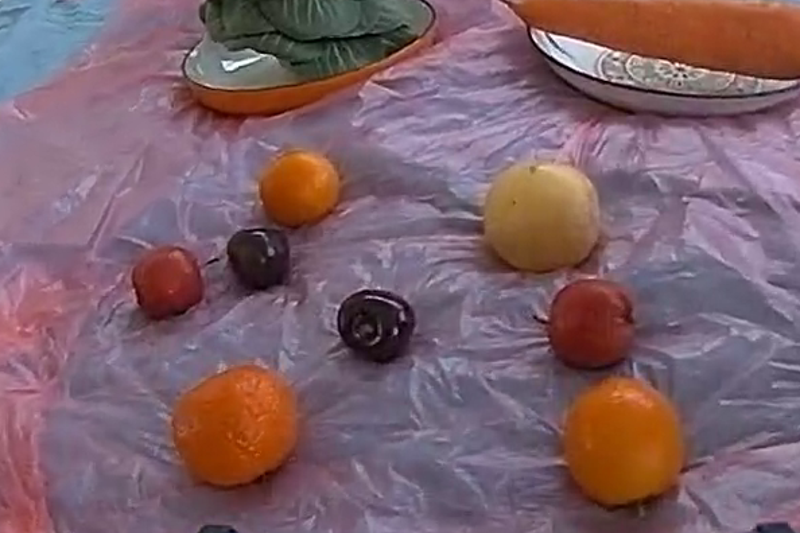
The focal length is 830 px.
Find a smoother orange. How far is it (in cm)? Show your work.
Pixel: (237, 425)
Edges: (215, 374), (258, 478)
Size in the image = √((258 - 215)² + (478 - 374)²) = 113 px
True size ≈ 3.9 cm
Distance = focal length × true size / size in the image = 830 × 3.9 / 113 = 28.6 cm
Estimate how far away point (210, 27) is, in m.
0.49
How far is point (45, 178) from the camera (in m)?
0.43
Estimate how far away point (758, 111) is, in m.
0.44
